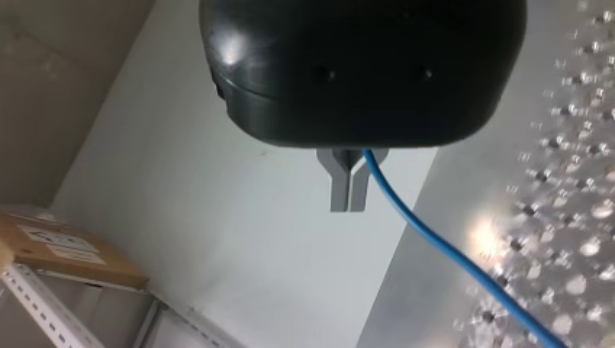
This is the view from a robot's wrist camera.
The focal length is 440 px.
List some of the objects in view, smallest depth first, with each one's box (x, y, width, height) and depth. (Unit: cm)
- perforated metal sheet: [358, 0, 257, 348]; 23.5 cm
- metal shelving rack: [1, 264, 102, 84]; 93.5 cm
- cardboard box: [0, 213, 146, 76]; 127.9 cm

